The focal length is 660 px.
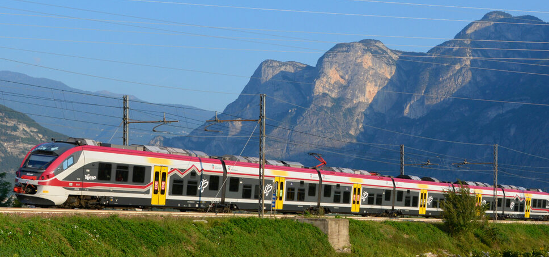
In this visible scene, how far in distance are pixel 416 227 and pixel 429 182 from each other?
9.55 meters

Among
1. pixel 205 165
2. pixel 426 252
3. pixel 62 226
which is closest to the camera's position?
pixel 62 226

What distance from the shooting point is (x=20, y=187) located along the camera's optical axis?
109 feet

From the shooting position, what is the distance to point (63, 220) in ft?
96.4

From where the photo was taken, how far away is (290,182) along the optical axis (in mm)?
47865

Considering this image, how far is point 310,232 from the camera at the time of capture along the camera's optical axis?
138ft

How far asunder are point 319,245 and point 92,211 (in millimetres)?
15703

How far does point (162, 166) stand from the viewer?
127 ft

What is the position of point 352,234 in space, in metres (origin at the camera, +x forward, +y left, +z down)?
(46.15, -5.45, 7.36)

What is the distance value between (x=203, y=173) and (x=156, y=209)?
12.1 feet

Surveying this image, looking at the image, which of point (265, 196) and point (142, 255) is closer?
point (142, 255)

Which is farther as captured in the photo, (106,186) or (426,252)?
(426,252)

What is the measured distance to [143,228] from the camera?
32.3 meters

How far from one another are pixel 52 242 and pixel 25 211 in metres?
2.75

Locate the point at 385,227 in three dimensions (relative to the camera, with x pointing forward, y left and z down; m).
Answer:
(50.17, -8.41, 7.48)

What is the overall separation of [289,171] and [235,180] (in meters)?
5.52

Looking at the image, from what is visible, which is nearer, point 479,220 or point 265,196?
point 265,196

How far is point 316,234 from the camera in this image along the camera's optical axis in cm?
4228

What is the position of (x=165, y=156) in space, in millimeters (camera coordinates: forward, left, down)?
(39148, 6491, 1691)

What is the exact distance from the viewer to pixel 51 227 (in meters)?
28.1

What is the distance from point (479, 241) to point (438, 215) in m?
6.34

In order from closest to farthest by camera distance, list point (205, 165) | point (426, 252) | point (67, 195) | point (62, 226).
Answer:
point (62, 226)
point (67, 195)
point (205, 165)
point (426, 252)

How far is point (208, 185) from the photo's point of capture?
4183 cm
